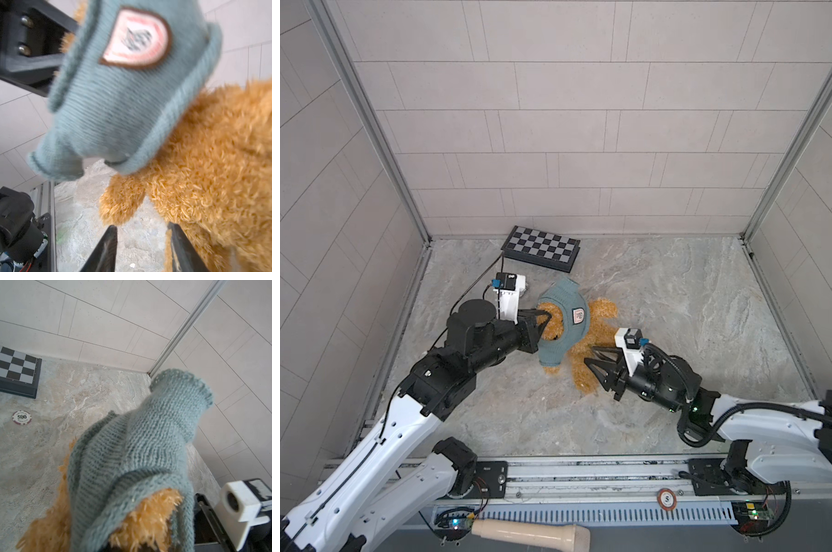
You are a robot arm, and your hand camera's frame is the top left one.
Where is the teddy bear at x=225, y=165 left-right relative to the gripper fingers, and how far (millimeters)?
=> 54mm to the right
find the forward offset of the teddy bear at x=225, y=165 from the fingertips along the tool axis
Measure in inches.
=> 0.7in
